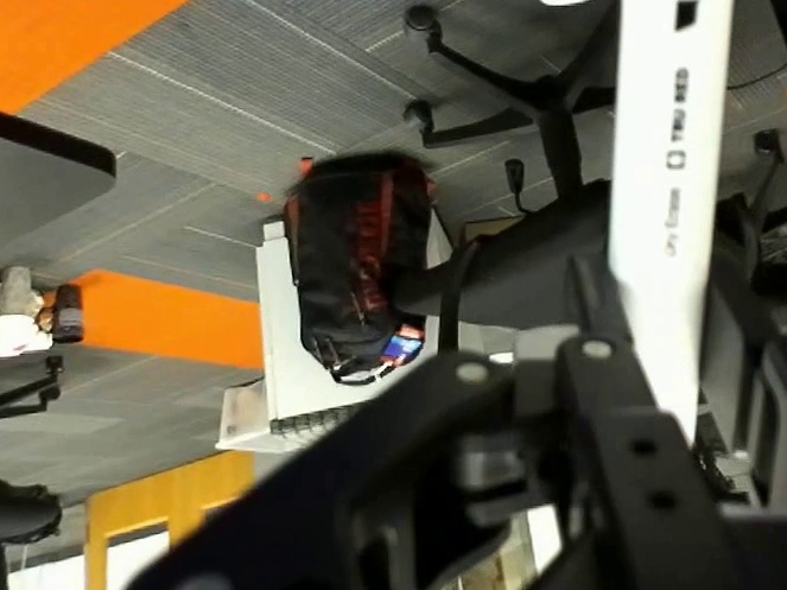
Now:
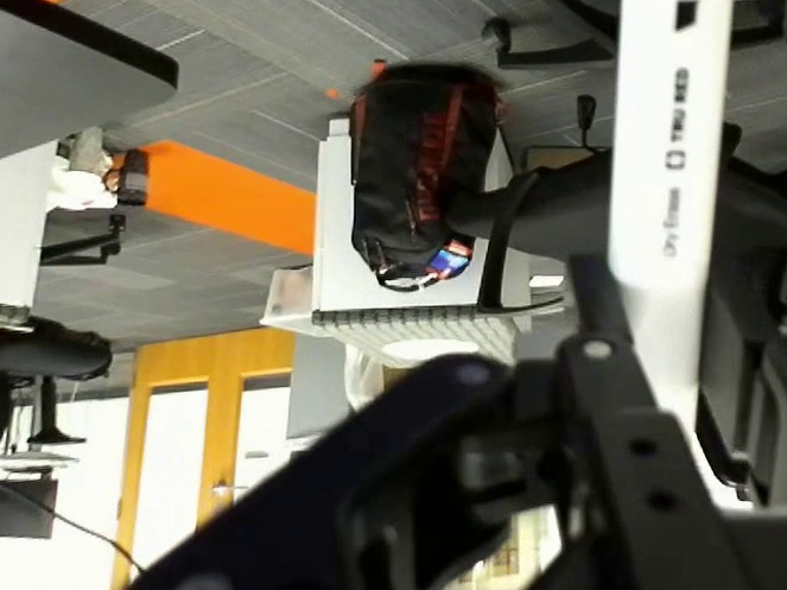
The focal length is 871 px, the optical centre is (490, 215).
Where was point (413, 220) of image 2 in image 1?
[361, 310]
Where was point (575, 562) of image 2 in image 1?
on the gripper
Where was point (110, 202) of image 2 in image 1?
[46, 343]
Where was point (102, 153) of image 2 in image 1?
[32, 293]
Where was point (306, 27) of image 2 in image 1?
[229, 135]
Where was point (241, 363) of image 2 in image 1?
[200, 496]
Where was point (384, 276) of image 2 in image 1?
[338, 372]
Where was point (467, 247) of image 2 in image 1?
[418, 329]
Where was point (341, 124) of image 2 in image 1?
[275, 227]
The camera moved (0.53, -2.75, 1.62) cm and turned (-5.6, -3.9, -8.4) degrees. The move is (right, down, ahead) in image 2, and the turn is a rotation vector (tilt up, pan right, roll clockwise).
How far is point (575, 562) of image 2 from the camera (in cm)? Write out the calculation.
In image 1: it moves with the camera, so can't triangulate
Depth by eye ~ 8.9 cm
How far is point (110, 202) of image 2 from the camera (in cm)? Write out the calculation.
In image 1: (46, 343)
Lens distortion: small
With the camera's turn undone = (46, 343) rotated by (5.6, 3.9, 8.4) degrees = (113, 195)
Shift in y = 195 - 202 = -7 px, too small to triangulate
Depth by eye ~ 295.5 cm
